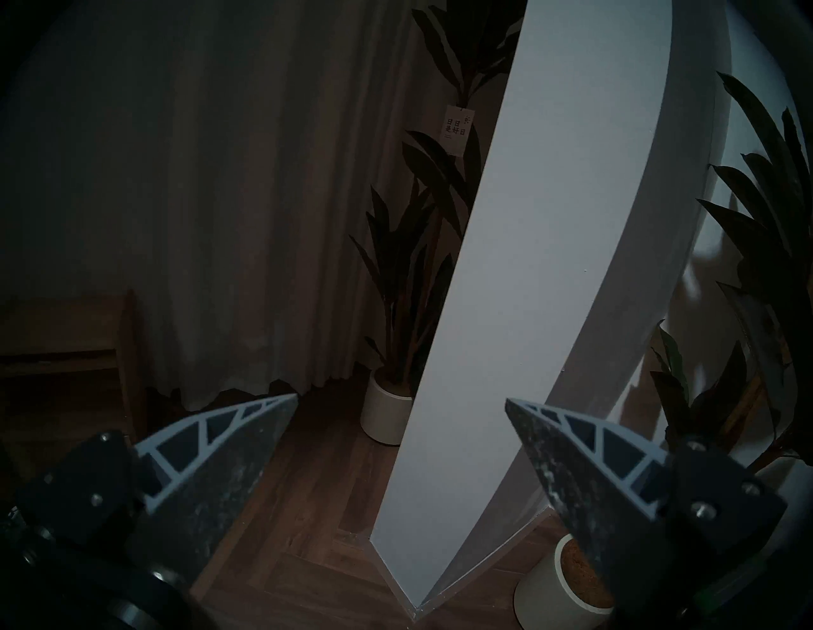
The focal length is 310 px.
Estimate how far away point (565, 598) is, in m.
0.488
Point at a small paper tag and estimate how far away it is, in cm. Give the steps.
Pixel: (456, 128)
Endpoints: (448, 153), (461, 108)
Size in pixels = √((461 − 448)² + (153 − 108)²) = 47 px
Real size ≈ 12.3 cm
Distance = focal length × real size ÷ size in pixels = 310 × 12.3 ÷ 47 = 81.1 cm
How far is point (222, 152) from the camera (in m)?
0.751
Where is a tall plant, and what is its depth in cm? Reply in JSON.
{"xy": [445, 184], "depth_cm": 80.1}
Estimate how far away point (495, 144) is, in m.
0.403
